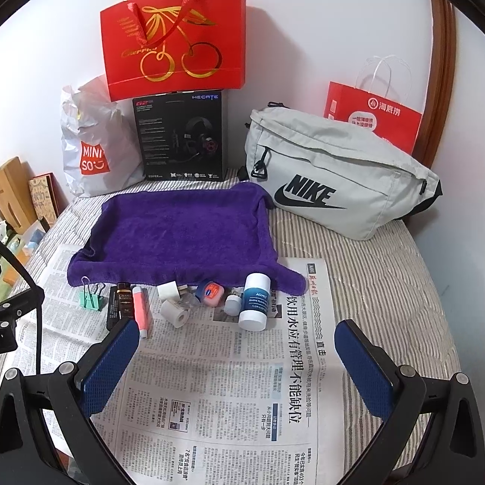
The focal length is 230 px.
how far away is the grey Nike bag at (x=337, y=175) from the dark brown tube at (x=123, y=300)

0.414 metres

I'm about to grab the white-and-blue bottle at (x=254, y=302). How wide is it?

0.036 metres

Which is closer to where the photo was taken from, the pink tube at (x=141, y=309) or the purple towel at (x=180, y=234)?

the pink tube

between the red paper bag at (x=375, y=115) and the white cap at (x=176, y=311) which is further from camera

the red paper bag

